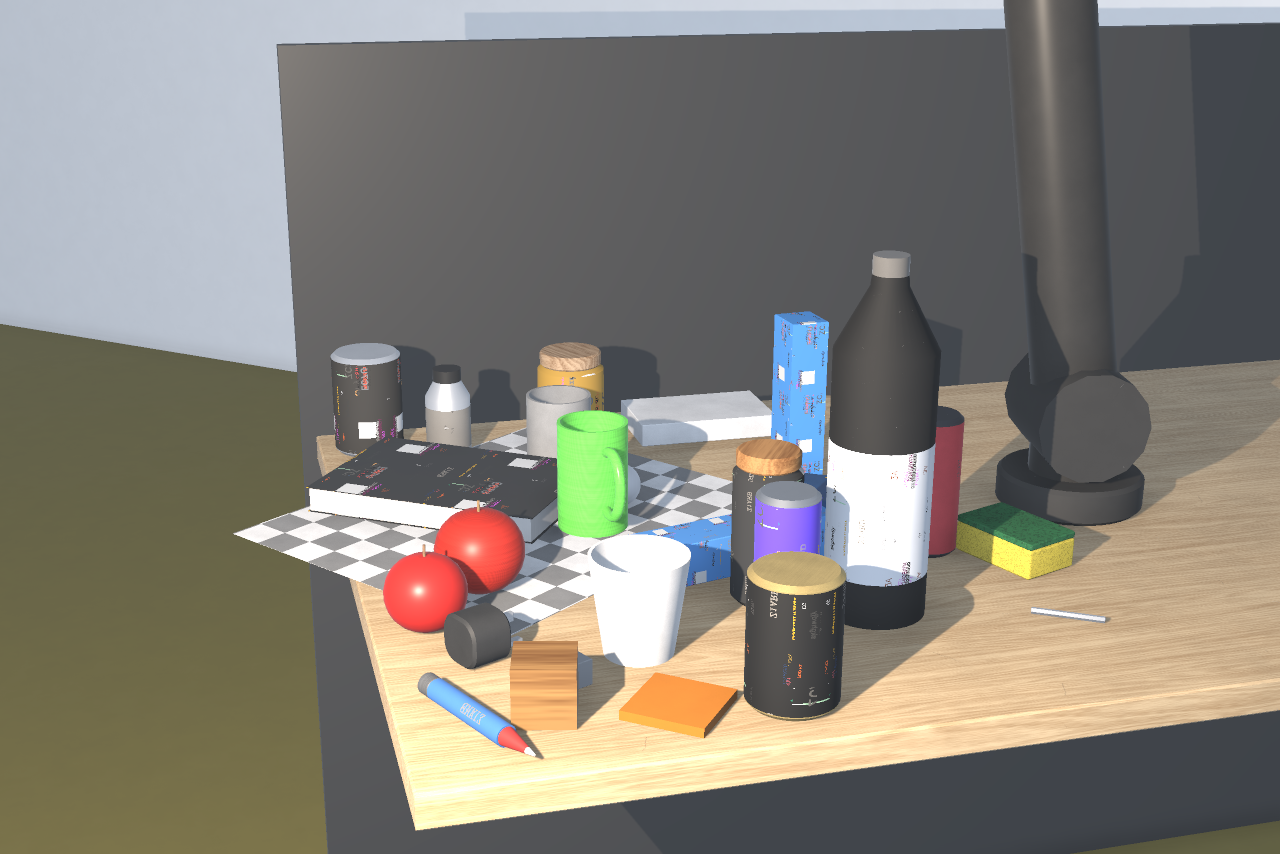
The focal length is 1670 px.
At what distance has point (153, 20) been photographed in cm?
468.5

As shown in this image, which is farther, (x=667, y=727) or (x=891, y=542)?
(x=891, y=542)

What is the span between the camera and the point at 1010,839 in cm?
243.9

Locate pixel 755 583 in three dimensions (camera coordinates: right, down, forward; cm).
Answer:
(8.5, 11.5, 123.1)

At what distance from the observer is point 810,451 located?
1699mm

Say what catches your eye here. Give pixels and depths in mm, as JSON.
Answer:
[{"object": "cube", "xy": [544, 685], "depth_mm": 1225}]

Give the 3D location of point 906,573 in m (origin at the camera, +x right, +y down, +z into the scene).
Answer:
(0.222, 0.122, 1.391)

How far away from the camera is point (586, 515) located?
1.584 m

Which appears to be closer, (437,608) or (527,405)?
(437,608)

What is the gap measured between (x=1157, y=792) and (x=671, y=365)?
1.044 m

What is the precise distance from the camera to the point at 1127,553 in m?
1.561

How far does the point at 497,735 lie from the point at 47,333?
14.392ft

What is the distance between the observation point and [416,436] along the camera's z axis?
187.2 centimetres

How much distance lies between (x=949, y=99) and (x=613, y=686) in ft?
3.430

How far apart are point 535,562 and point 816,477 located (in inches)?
12.32

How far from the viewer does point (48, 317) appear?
520.1cm

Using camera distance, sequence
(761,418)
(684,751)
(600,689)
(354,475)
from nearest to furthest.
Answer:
(684,751) → (600,689) → (354,475) → (761,418)

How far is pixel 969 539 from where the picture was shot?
1551mm
